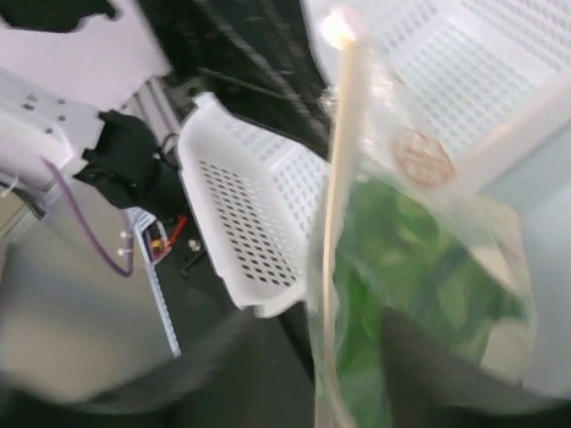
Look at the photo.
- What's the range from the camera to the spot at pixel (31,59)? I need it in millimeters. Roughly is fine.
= 752
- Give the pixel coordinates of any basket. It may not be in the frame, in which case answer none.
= (499,50)
